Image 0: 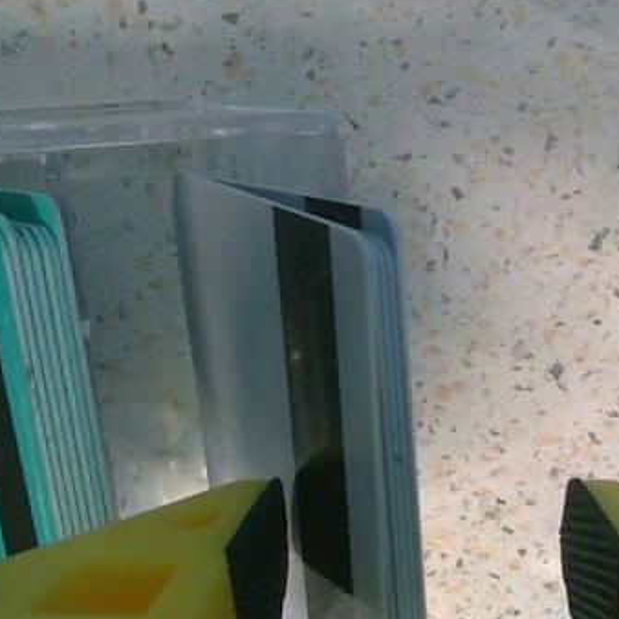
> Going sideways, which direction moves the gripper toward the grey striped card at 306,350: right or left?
left
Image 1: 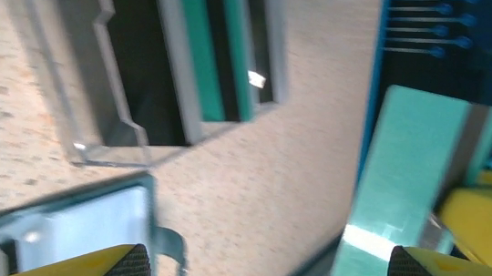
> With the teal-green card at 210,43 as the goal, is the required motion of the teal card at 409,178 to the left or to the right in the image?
left
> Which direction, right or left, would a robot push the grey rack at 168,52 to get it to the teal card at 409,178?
right
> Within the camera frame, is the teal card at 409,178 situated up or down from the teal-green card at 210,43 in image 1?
down
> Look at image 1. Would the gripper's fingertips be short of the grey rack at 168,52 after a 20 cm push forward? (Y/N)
N
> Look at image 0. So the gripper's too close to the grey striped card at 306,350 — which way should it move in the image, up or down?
down
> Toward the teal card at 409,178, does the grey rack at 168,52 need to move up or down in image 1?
down
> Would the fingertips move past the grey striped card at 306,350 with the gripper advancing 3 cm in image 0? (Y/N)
Y
